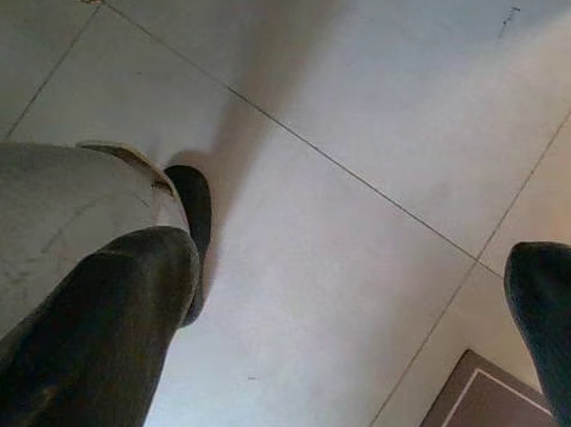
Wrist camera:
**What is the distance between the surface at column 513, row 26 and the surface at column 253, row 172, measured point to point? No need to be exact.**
Roughly 15 inches in a straight line.

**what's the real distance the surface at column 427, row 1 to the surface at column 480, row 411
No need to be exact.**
Approximately 21 inches.

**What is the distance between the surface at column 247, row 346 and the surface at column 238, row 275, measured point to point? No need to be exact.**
It comes to 4 inches.

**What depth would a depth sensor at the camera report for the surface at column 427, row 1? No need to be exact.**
Depth: 24 inches.

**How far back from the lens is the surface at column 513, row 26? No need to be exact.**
Maybe 24 inches.

